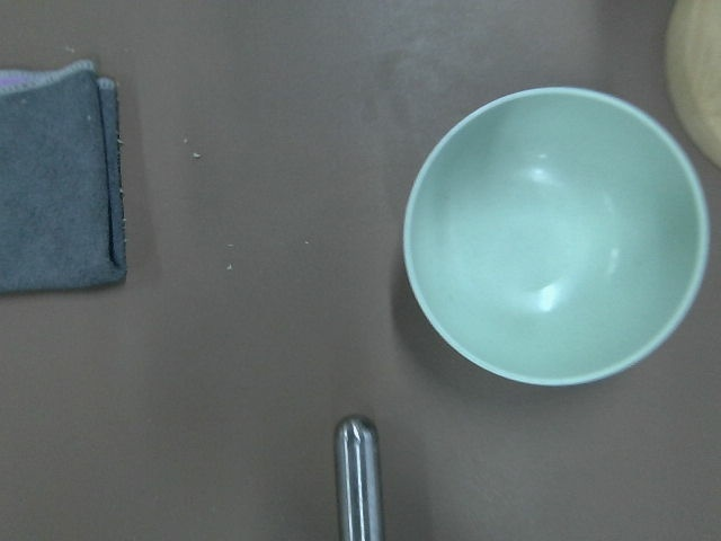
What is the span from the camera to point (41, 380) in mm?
308

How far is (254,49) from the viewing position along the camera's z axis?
0.991 feet

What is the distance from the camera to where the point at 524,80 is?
0.966 ft

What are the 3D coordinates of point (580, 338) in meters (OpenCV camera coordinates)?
(0.110, 0.035, 0.263)

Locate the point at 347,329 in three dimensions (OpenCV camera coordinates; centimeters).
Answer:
(-0.8, 3.5, 29.8)

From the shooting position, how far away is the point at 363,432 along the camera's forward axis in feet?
0.950

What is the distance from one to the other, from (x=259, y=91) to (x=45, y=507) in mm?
276

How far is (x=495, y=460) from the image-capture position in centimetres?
29.4

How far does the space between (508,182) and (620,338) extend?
0.323ft

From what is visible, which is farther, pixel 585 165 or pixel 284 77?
pixel 284 77

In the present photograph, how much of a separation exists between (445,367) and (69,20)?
0.301m

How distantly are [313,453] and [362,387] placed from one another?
0.155 ft

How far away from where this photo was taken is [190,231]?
0.304 meters

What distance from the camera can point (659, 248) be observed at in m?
0.251

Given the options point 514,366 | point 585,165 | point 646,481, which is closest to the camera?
point 514,366

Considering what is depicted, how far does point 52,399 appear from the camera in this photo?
307mm

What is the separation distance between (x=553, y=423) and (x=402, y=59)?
8.78 inches

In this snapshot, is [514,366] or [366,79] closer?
[514,366]

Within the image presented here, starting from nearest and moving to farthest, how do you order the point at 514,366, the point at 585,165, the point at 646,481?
1. the point at 514,366
2. the point at 585,165
3. the point at 646,481

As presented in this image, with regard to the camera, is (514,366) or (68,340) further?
(68,340)

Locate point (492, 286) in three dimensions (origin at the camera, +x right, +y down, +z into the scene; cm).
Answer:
(7.2, 1.0, 28.7)

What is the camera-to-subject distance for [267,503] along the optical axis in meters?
0.299

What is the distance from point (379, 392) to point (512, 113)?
0.165 metres
